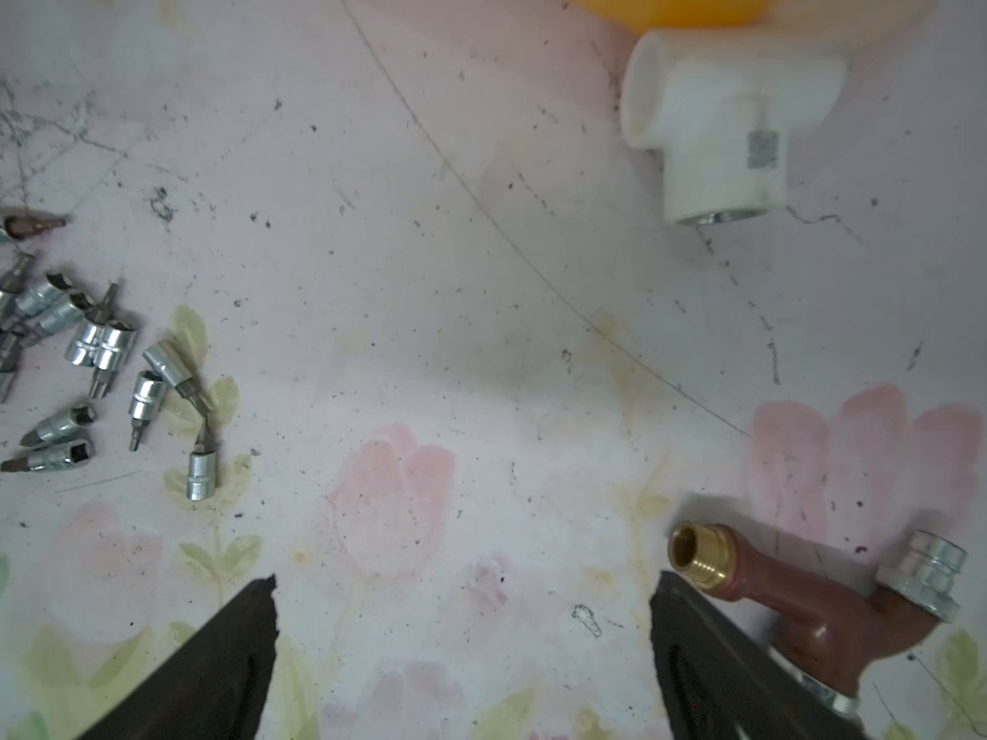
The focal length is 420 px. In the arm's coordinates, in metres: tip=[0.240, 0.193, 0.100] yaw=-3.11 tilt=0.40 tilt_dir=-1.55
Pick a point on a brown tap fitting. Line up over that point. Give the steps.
Brown tap fitting: pixel (841, 630)
Going straight down, the gripper lands at: (461, 471)
Gap right in the picture ≈ 0.151 m
Gap up in the picture ≈ -0.053 m
Picture right, in the arm's axes = (cos(yaw), sin(yaw)) = (cos(-3.11), sin(-3.11)) = (-1.000, -0.032)
Picture up, in the arm's axes = (-sin(yaw), cos(yaw)) = (0.032, -1.000)
Move = gap right × picture right + gap up × picture up = 0.151 × (-1.000, -0.032) + (-0.053) × (0.032, -1.000) = (-0.153, 0.048) m
New position = tip + move = (0.240, 0.193) + (-0.153, 0.048) = (0.087, 0.241) m
Distance to move = √((-0.153)² + 0.048²) = 0.160 m
Lined up to begin with (within 0.02 m)? 0.160 ≥ 0.02, so no
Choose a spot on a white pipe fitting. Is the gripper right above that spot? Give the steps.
White pipe fitting: pixel (726, 90)
Going straight down, the gripper lands at: (461, 471)
Gap right in the picture ≈ 0.082 m
Gap up in the picture ≈ 0.127 m
Picture right, in the arm's axes = (cos(yaw), sin(yaw)) = (cos(-3.11), sin(-3.11)) = (-1.000, -0.032)
Picture up, in the arm's axes = (-sin(yaw), cos(yaw)) = (0.032, -1.000)
Move = gap right × picture right + gap up × picture up = 0.082 × (-1.000, -0.032) + 0.127 × (0.032, -1.000) = (-0.078, -0.130) m
New position = tip + move = (0.240, 0.193) + (-0.078, -0.130) = (0.162, 0.063) m
Distance to move = √((-0.078)² + (-0.130)²) = 0.152 m
Lined up (within 0.02 m)? 0.152 ≥ 0.02, so no
